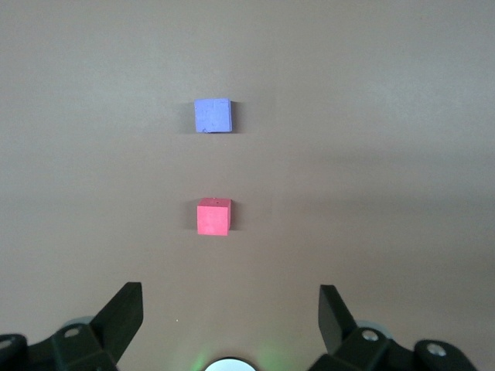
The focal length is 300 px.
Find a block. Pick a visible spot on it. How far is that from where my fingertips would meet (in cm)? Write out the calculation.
Where the fingertips would meet: at (231, 302), depth ≈ 16.4 cm
Block: at (213, 210), depth ≈ 58.1 cm
Ahead = object depth − fingertip depth = 58.1 − 16.4 = 41.7 cm
Right of the fingertips ≈ -5.9 cm
Down from the fingertips ≈ -2.0 cm
Distance = √(ahead² + right² + down²) = √(41.7² + (-5.9)² + (-2.0)²) = 42.2 cm
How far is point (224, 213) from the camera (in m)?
0.58
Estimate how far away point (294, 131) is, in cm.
60.0
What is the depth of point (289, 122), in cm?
59.7
